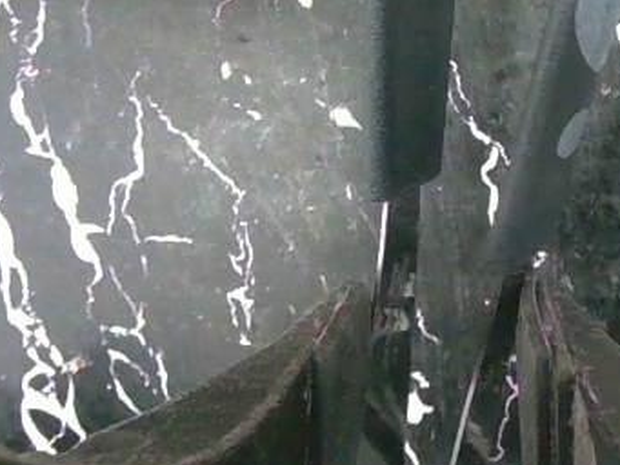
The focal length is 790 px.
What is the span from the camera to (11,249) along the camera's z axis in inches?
10.42

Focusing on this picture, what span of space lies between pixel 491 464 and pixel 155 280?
0.107 meters

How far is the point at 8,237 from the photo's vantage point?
26.4 cm

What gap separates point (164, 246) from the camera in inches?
9.03

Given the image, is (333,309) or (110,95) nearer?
(333,309)

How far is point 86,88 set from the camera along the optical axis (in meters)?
0.229

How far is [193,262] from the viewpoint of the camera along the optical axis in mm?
226

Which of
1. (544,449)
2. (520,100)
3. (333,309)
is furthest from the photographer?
(520,100)

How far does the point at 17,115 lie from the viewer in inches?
9.69

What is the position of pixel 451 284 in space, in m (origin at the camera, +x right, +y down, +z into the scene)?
(0.033, 0.012, 0.183)

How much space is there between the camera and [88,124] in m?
0.232

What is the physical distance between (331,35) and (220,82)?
0.035 m

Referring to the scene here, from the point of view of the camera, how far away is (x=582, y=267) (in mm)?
164

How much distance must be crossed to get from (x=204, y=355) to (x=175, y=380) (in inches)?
0.60

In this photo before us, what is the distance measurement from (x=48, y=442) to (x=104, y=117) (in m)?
0.118

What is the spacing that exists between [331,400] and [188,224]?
0.121m

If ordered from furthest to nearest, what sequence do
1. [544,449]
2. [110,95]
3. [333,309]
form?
[110,95]
[333,309]
[544,449]

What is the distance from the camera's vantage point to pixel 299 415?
92mm

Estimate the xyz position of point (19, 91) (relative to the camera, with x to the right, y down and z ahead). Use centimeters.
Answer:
(-7.9, -4.0, 24.3)

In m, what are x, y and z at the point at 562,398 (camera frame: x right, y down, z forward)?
(0.029, 0.019, 0.088)

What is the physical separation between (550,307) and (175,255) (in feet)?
0.431

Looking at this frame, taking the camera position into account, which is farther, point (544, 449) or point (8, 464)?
point (544, 449)

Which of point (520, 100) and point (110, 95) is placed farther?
point (110, 95)
